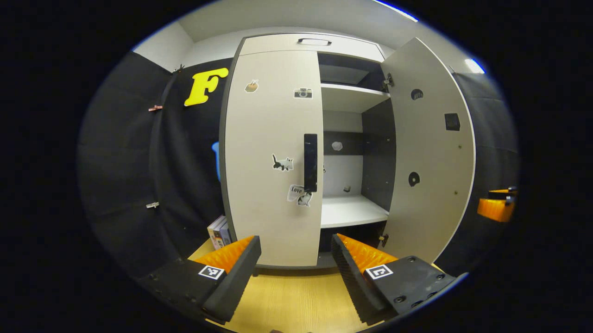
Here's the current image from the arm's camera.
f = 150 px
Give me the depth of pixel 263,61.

32.8 cm

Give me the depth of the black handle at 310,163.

32.0 cm

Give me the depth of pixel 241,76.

33.0 cm

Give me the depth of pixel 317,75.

33.6 cm

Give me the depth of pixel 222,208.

77.5 cm

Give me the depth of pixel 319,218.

37.8 cm

